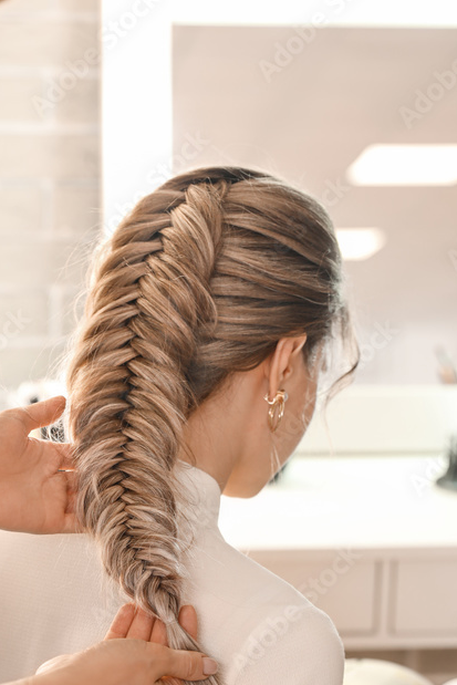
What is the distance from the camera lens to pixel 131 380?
2.51 feet

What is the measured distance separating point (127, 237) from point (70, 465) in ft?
0.71

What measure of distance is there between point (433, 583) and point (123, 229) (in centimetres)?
86

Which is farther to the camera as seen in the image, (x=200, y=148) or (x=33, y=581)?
(x=200, y=148)

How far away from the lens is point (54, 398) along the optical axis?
0.88 meters

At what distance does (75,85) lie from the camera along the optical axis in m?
1.74

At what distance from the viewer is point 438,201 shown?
1.86m

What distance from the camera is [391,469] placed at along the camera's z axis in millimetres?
1782

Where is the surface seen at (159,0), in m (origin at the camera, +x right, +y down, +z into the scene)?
(-0.12, -0.60, 1.75)

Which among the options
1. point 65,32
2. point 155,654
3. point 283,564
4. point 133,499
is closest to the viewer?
point 155,654

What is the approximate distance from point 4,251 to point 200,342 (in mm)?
1050

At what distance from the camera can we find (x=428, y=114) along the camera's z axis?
6.05 ft

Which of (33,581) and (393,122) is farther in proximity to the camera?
(393,122)

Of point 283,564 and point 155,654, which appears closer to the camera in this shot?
point 155,654

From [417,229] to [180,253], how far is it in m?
1.17

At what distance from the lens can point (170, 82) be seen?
178 cm

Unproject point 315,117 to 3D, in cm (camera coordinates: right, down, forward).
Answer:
(16, -41, 182)

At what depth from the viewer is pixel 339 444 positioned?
187 centimetres

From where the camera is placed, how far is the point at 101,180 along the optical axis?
175cm

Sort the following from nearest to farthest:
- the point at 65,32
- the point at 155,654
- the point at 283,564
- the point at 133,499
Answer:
the point at 155,654, the point at 133,499, the point at 283,564, the point at 65,32

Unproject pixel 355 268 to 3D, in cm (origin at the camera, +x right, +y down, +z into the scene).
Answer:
(24, -14, 185)

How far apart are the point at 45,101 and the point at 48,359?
1.51 feet

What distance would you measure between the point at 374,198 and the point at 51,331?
66cm
